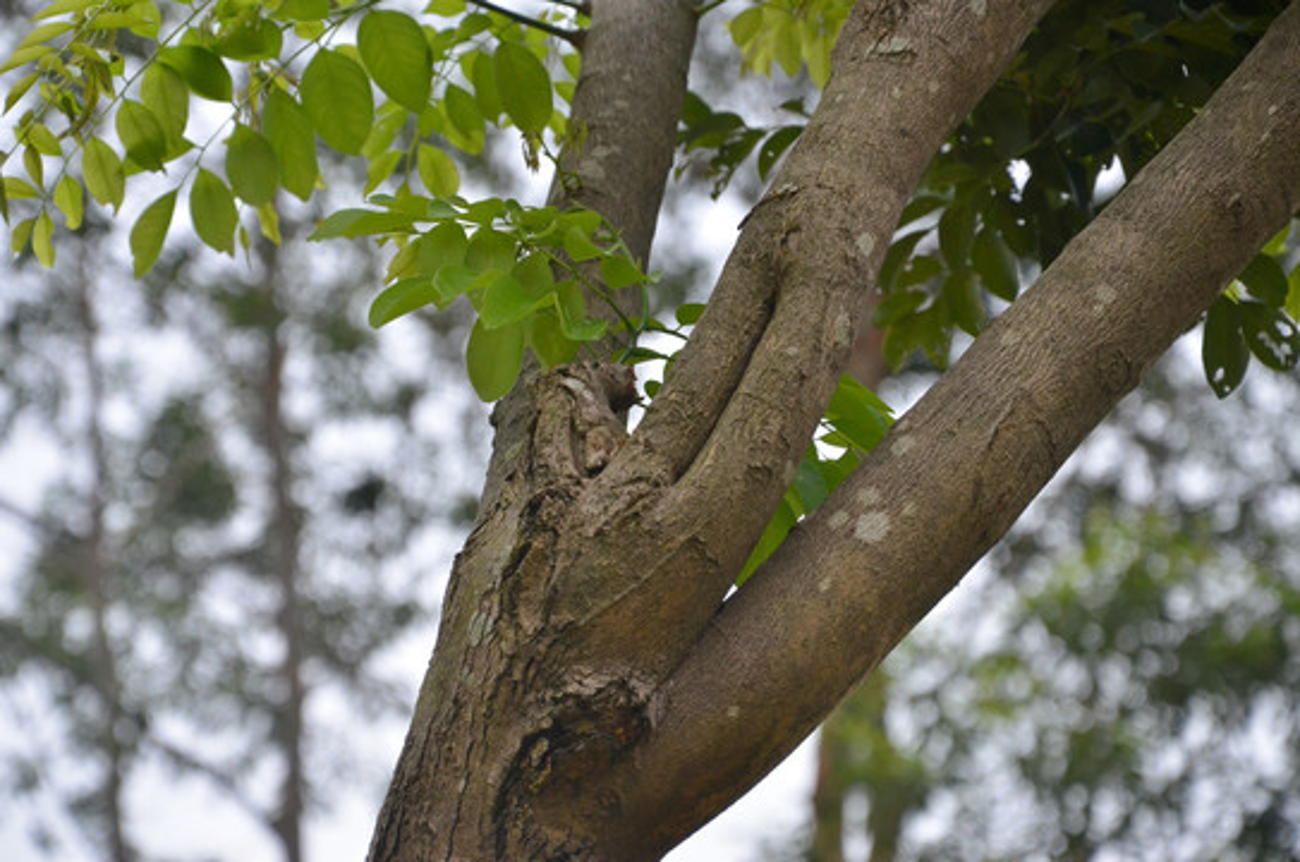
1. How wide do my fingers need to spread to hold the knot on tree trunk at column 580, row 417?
0.06 m
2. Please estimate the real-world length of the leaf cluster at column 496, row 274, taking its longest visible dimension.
0.21 m
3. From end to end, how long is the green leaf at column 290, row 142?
0.07 m
